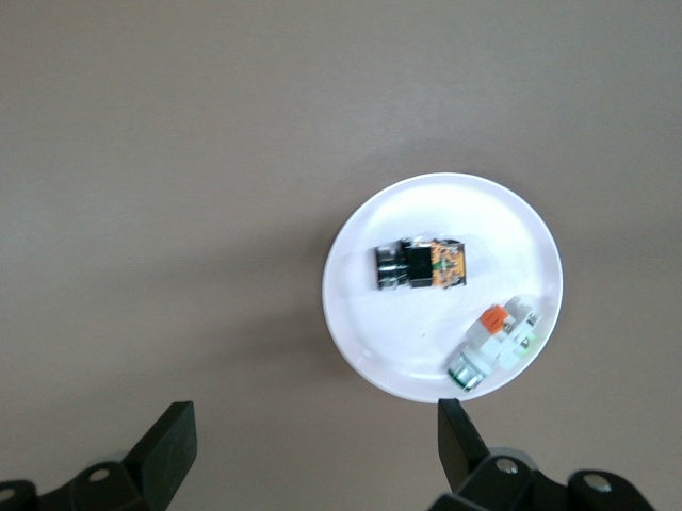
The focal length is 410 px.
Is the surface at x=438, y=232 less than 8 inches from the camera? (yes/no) no
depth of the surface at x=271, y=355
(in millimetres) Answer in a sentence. Along the camera's viewing axis, the surface at x=271, y=355 is 356 millimetres out.
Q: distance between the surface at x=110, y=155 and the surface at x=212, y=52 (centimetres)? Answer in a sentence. A straight line from the surface at x=110, y=155 to the surface at x=212, y=52 would be 11.7 centimetres long.
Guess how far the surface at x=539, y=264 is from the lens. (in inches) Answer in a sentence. Along the camera's viewing axis, the surface at x=539, y=264 is 12.8 inches out.
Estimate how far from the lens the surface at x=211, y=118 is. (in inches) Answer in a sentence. Seen from the camera, the surface at x=211, y=118 lies at a depth of 12.7 inches.
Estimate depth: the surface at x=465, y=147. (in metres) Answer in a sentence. The surface at x=465, y=147 appears at a camera distance of 0.319 metres.
